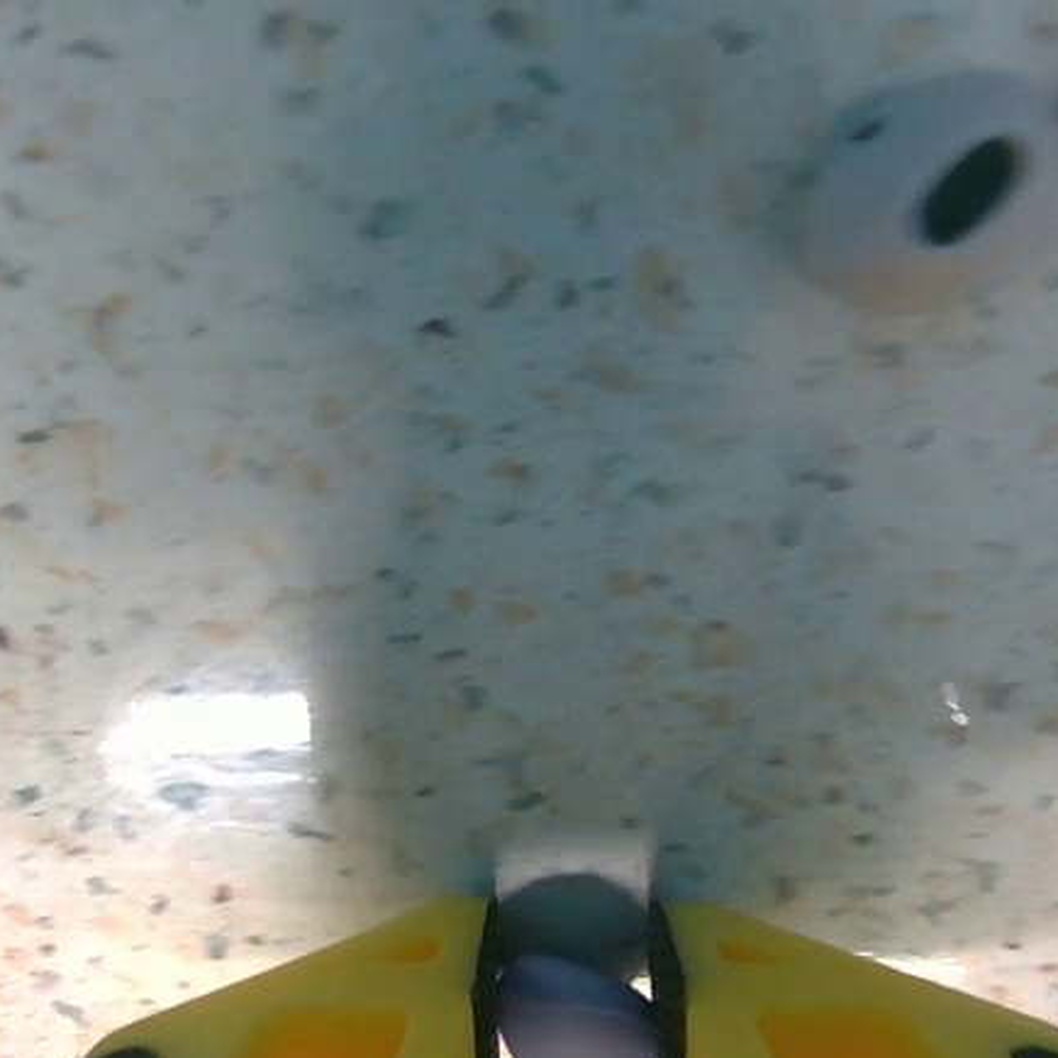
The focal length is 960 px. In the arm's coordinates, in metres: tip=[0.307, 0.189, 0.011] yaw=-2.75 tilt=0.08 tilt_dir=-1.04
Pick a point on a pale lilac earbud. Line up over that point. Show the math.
Pale lilac earbud: at (578, 1025)
Going straight down, the gripper lands at: (578, 949)
Offset right in the picture ≈ 0.000 m
Offset up in the picture ≈ -0.002 m
Picture right, in the arm's axes = (cos(yaw), sin(yaw)) = (cos(-2.75), sin(-2.75)) = (-0.924, -0.382)
Picture up, in the arm's axes = (-sin(yaw), cos(yaw)) = (0.382, -0.924)
Move = offset right × picture right + offset up × picture up = 0.000 × (-0.924, -0.382) + (-0.002) × (0.382, -0.924) = (-0.001, 0.002) m
New position = tip + move = (0.307, 0.189) + (-0.001, 0.002) = (0.306, 0.191) m
Distance to move = √((-0.001)² + 0.002²) = 0.002 m
Lined up already (within 0.02 m)? 0.002 < 0.02, so yes
